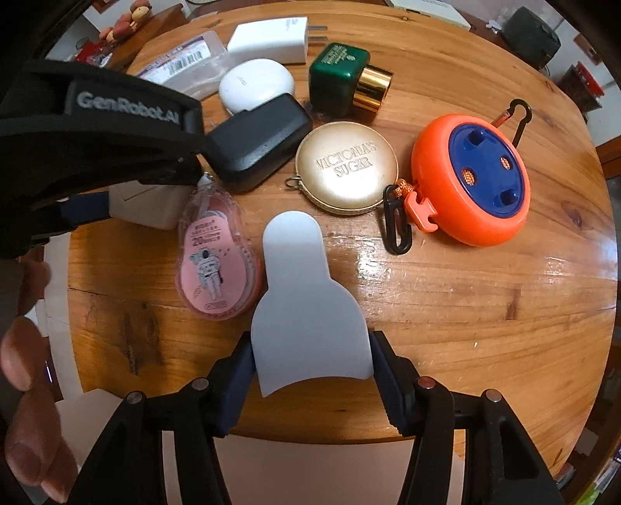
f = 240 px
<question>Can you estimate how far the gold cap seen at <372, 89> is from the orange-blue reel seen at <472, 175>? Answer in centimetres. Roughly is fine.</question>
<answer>About 7 centimetres, straight-line.</answer>
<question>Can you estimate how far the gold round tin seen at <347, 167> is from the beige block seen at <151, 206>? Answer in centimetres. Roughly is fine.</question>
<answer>About 11 centimetres, straight-line.</answer>
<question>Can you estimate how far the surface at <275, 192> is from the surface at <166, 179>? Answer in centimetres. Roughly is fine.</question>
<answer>About 6 centimetres, straight-line.</answer>
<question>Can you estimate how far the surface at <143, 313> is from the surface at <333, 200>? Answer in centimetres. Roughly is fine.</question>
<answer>About 14 centimetres, straight-line.</answer>
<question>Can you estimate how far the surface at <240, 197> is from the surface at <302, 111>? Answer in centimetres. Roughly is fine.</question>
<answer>About 6 centimetres, straight-line.</answer>
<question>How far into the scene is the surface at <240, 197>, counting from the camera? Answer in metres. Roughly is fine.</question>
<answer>Looks like 0.13 metres.</answer>
